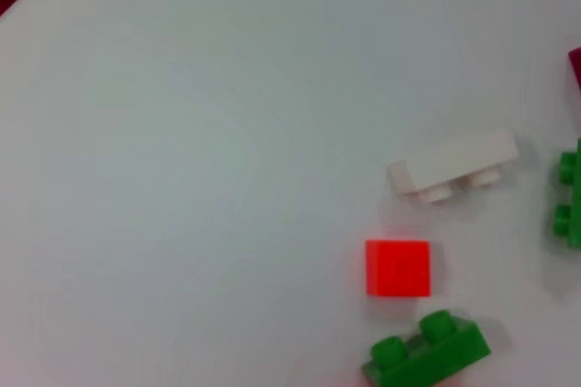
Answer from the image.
**Distance, the green block at (x=406, y=368) to the white block at (x=474, y=157)?**
About 6.1 centimetres apart.

**What's the minimum gripper opening that fits around the red block at (x=397, y=265)?**
About 1.7 centimetres, judging by the image.

**what depth is the green block at (x=406, y=368) at**
Maybe 17.6 centimetres.

**Say the depth of the white block at (x=474, y=157).**
18.5 centimetres from the camera.

